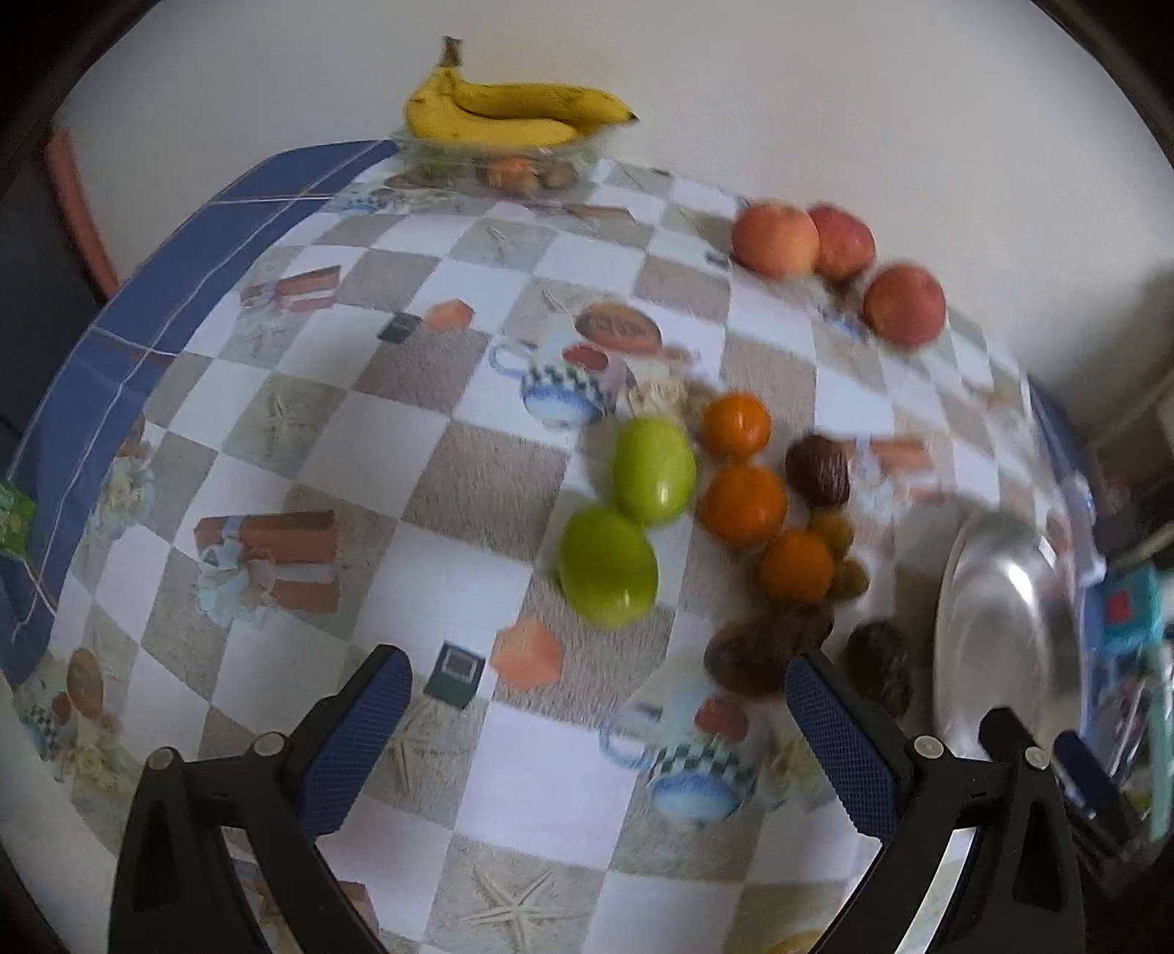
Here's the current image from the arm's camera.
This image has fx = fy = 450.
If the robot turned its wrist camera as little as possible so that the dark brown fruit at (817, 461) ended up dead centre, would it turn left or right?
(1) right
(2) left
1
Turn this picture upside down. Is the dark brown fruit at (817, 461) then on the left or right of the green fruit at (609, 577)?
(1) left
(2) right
1
